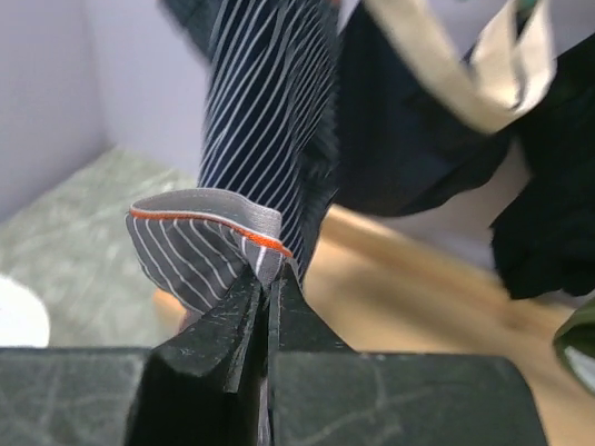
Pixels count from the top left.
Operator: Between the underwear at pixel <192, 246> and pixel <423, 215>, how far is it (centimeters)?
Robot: 43.4 cm.
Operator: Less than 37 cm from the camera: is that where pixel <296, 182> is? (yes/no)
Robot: Yes.
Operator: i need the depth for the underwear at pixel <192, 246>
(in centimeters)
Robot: 14.0 cm.
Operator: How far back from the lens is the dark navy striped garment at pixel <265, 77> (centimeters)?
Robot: 24.0 cm.
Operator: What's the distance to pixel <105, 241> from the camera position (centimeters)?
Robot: 55.7 cm.
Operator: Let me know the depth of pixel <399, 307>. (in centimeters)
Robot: 52.8 cm.
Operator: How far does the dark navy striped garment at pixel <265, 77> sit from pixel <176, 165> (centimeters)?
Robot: 47.9 cm.
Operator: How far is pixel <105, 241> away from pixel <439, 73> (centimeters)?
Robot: 44.3 cm.
